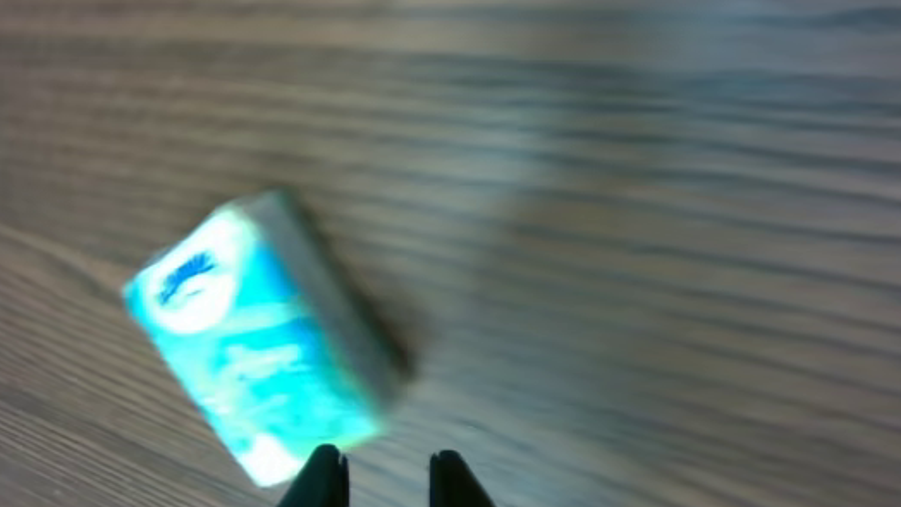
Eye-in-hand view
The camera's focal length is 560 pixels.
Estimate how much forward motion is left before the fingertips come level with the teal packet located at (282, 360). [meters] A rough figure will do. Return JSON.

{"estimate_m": 0.05}

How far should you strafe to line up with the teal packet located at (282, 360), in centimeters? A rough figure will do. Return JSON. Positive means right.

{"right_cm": -3}

